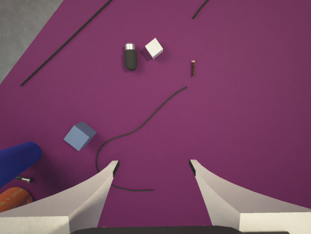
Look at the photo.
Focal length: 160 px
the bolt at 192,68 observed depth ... 0.300 m.
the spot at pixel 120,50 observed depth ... 0.304 m.
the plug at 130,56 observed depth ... 0.284 m.
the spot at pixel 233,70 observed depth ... 0.302 m.
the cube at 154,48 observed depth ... 0.280 m.
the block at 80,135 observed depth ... 0.300 m.
